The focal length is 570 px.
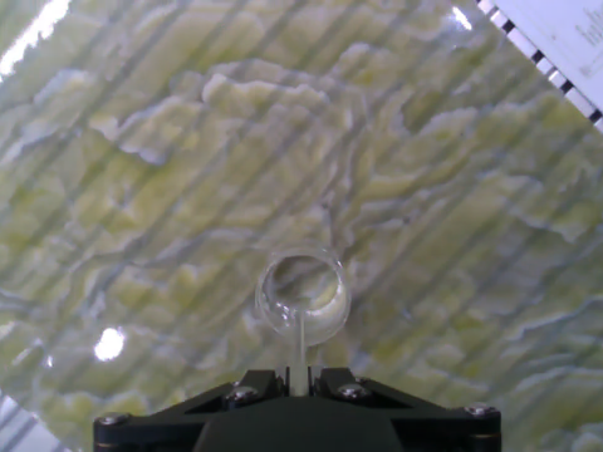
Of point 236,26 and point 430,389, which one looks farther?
point 430,389

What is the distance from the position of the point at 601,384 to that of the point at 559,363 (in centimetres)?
4.7

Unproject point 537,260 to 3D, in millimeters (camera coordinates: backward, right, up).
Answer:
(-554, 230, -34)

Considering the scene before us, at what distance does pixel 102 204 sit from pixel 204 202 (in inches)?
3.95

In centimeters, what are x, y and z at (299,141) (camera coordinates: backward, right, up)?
(-54.8, -0.2, 8.2)

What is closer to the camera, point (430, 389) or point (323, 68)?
point (323, 68)

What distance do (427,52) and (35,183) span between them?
1.312 ft

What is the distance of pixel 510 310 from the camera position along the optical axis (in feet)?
1.838

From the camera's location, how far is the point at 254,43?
0.538 m

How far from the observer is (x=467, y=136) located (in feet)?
1.778

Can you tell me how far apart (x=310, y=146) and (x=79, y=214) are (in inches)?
9.36

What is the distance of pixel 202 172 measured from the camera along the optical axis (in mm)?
555

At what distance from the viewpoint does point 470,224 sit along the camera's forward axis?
1.811ft

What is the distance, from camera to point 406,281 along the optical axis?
561 mm

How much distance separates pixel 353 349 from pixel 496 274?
0.160 metres

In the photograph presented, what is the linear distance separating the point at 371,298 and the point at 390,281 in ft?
0.082

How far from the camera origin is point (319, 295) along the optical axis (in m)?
0.553

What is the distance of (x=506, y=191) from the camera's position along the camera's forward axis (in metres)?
0.547

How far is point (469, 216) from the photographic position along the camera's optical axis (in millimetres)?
551

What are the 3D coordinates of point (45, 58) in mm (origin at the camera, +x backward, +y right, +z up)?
(-546, -244, 160)
